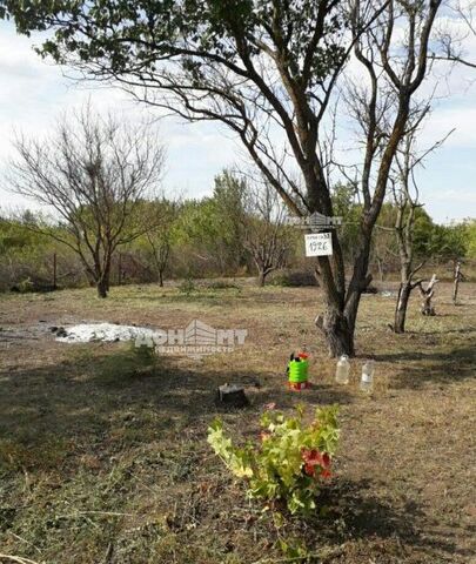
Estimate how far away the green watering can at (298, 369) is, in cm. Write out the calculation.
Opposite edges: (297, 352), (297, 390)
Real span ≈ 33.5 cm
Span in pixels = 390 - 352 = 38 px
Focal length ≈ 510 px
Distance = focal length * real span / span in pixels = 510 * 33.5 / 38 = 449.6 cm
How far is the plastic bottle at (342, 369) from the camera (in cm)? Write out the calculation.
Opposite edges: (344, 354), (341, 384)
Real span ≈ 28.4 cm
Span in pixels = sqrt((344 - 341)^2 + (384 - 354)^2) = 30 px
Distance = focal length * real span / span in pixels = 510 * 28.4 / 30 = 482.8 cm
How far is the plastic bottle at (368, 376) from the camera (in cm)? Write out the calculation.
Opposite edges: (368, 360), (365, 392)
Real span ≈ 28.5 cm
Span in pixels = sqrt((368 - 365)^2 + (392 - 360)^2) = 32 px
Distance = focal length * real span / span in pixels = 510 * 28.5 / 32 = 454.2 cm
